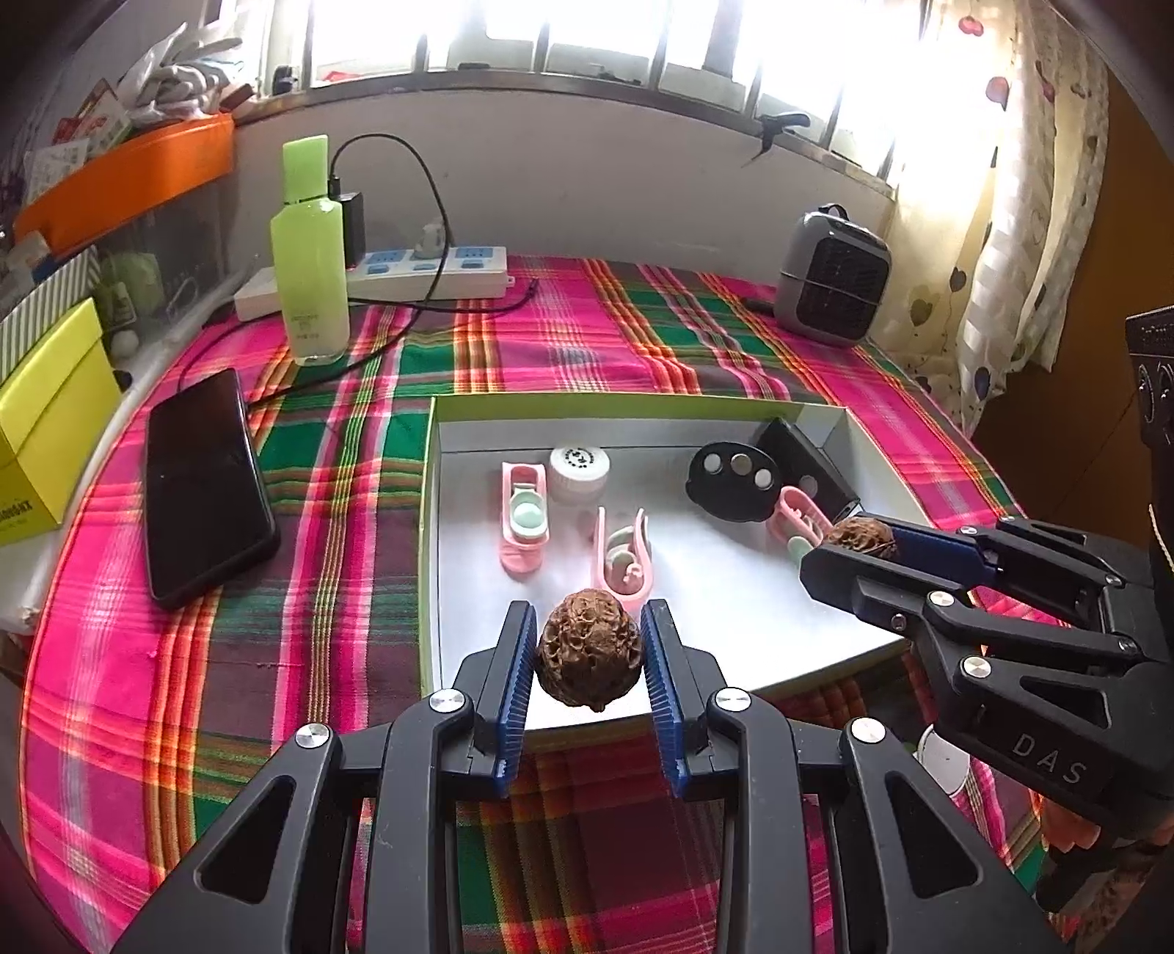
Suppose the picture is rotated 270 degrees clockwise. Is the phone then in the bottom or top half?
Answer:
Bottom
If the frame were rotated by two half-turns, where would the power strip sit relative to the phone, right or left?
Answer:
Right
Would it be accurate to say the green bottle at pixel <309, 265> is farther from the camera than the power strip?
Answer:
No
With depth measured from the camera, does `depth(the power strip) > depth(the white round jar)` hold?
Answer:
Yes
